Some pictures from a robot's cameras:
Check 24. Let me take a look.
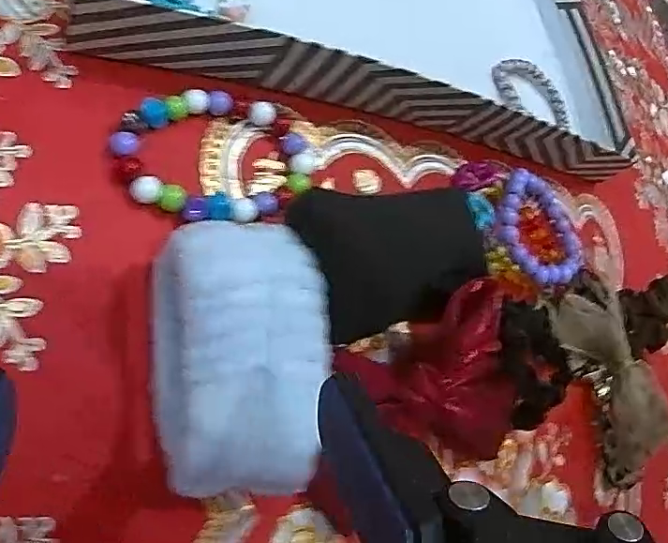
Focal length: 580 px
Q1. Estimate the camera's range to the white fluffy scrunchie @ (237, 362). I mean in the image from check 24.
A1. roughly 6.1 inches

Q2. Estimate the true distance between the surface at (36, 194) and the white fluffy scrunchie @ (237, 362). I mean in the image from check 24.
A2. roughly 3.6 inches

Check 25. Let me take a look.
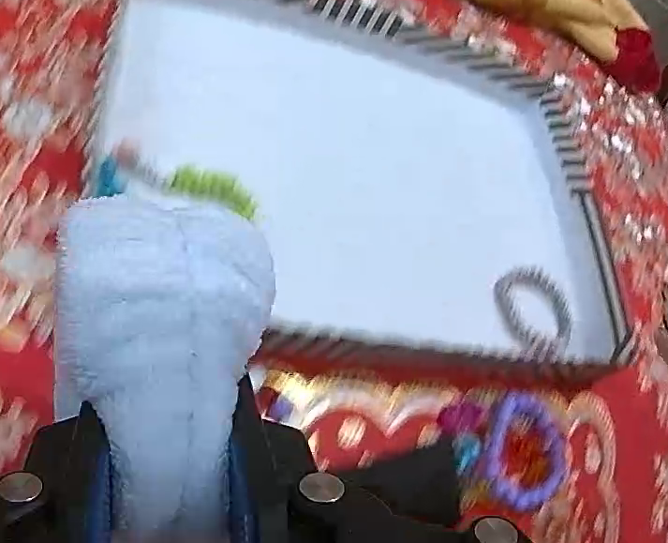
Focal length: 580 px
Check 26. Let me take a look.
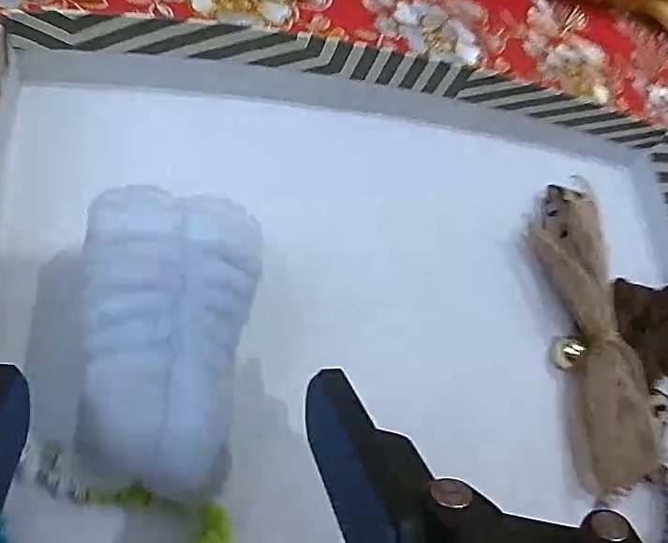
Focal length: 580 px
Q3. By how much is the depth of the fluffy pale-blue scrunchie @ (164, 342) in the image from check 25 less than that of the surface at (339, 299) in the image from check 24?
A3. 2.8 inches

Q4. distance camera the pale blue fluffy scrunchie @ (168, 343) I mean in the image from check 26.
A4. roughly 5.1 inches

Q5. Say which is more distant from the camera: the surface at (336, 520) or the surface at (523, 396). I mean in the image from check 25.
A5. the surface at (523, 396)

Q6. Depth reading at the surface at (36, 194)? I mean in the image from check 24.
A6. roughly 6.9 inches

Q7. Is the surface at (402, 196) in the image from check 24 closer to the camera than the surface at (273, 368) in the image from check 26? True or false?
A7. false

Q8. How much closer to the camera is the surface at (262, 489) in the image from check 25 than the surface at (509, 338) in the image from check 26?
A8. 5.7 inches

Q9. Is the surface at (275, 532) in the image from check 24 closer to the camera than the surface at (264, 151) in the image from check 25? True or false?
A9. true

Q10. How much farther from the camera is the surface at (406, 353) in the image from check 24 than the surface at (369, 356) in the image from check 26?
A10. 1.5 inches

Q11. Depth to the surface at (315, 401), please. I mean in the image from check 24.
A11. roughly 6.4 inches

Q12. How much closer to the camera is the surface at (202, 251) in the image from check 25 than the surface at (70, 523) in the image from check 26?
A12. 0.9 inches

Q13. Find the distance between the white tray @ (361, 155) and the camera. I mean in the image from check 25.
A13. roughly 13.3 inches

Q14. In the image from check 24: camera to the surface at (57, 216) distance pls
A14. roughly 6.9 inches

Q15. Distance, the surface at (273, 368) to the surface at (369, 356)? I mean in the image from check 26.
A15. roughly 1.4 inches

